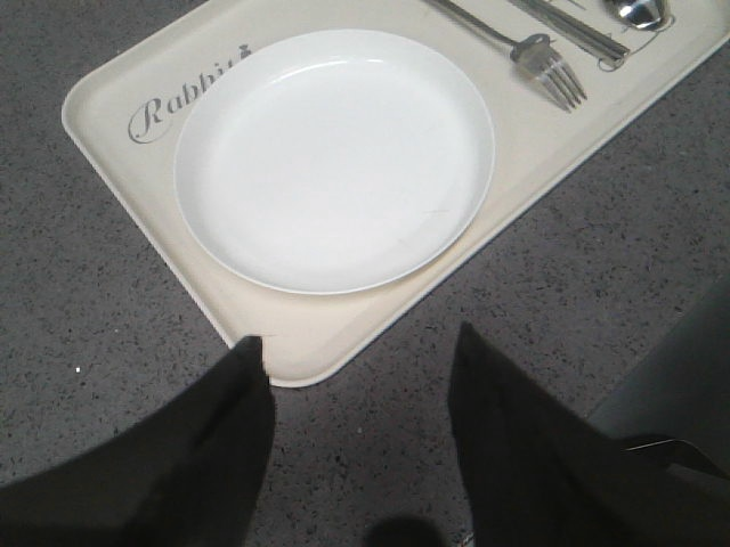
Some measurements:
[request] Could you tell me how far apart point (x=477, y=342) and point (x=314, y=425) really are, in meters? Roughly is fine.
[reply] I get 0.18 meters.
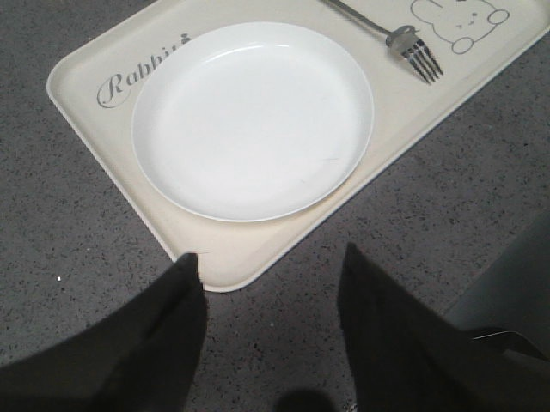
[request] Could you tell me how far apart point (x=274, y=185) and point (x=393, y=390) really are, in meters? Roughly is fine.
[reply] I get 0.23 meters.
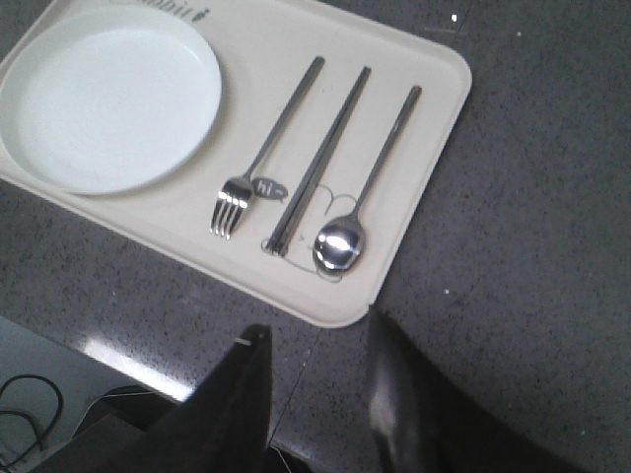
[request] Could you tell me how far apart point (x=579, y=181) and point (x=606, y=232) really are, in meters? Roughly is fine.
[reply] I get 0.04 meters.
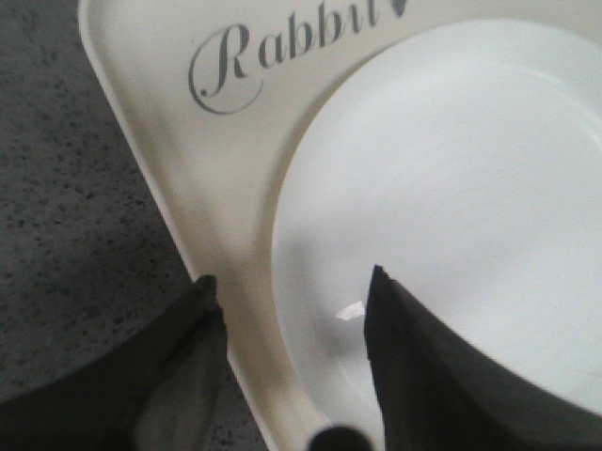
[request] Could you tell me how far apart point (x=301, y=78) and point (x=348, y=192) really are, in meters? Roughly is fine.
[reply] I get 0.05 meters.
